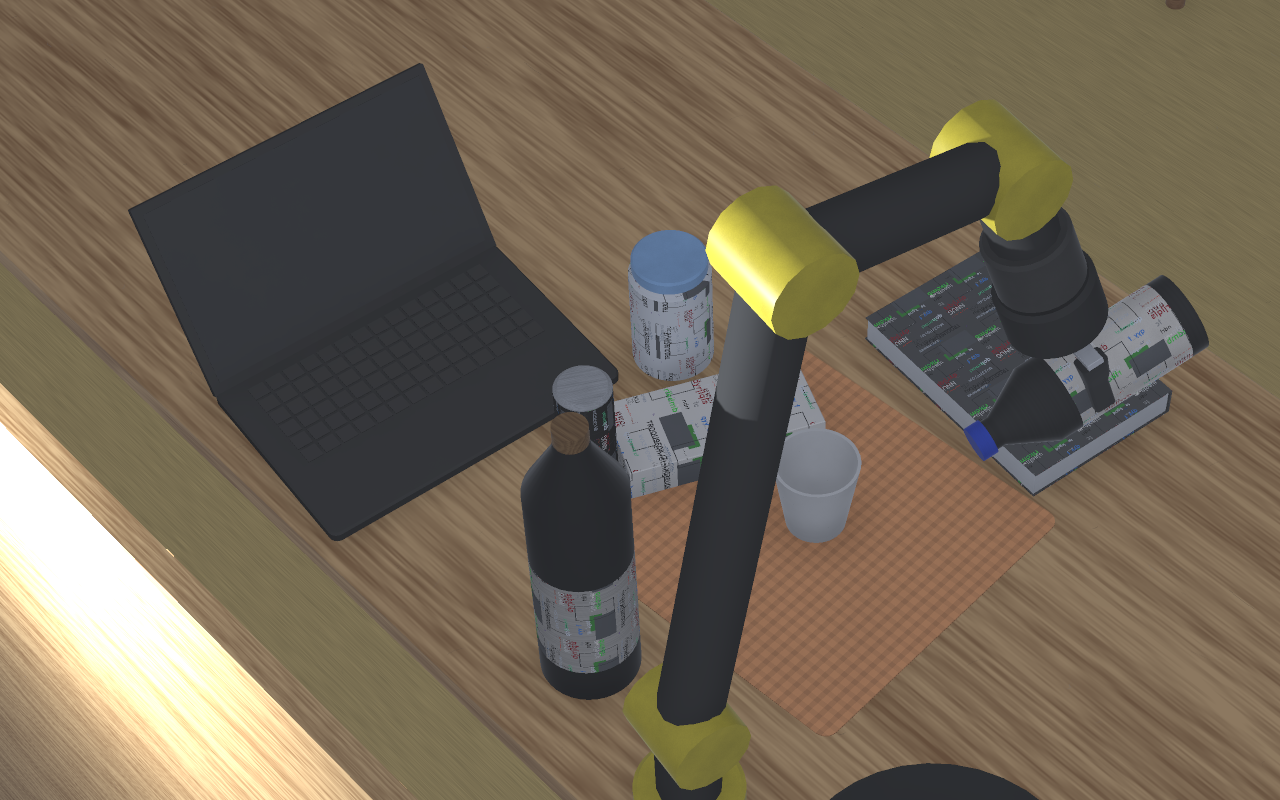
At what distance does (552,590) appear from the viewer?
7.037ft

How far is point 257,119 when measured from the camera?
273.9 centimetres

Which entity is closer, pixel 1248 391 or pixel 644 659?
pixel 644 659

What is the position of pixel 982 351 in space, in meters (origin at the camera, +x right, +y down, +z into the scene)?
(0.318, -0.045, 2.453)

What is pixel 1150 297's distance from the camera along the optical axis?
6.768 ft

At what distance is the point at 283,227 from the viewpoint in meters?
2.481

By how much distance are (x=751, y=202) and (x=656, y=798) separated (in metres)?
0.609

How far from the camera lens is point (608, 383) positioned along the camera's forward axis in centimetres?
230.7

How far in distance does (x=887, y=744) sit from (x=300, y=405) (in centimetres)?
64.7

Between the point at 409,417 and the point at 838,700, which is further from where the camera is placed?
the point at 409,417

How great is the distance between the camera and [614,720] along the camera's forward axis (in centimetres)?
223.9

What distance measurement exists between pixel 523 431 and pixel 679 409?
0.148 metres

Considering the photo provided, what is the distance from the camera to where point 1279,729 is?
7.243 ft

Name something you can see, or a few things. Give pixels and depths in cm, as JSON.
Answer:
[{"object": "bottle", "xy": [1058, 388], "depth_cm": 204.8}, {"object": "cup", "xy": [817, 483], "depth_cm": 237.3}]

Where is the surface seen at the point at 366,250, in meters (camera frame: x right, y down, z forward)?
(-0.262, -0.143, 2.526)

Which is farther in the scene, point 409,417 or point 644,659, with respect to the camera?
point 409,417

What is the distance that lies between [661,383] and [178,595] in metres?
0.839

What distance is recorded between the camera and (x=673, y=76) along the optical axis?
108.54 inches
